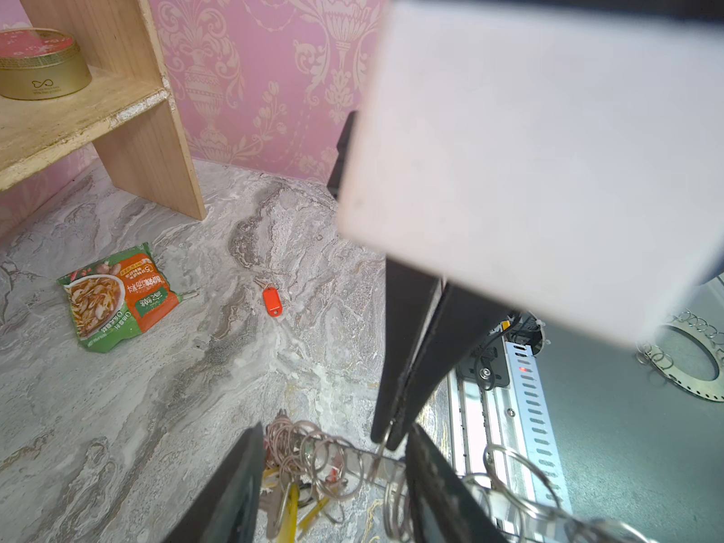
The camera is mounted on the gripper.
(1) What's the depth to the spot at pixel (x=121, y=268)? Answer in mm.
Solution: around 422 millimeters
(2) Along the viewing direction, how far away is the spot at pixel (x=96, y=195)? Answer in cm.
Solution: around 52.4 centimeters
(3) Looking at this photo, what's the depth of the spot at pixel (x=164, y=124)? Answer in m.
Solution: around 0.404 meters
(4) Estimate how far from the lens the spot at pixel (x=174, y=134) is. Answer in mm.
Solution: around 412 millimeters
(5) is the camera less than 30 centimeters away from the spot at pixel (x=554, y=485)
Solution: no
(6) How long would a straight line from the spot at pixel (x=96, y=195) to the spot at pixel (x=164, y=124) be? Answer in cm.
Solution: around 25.7 centimeters
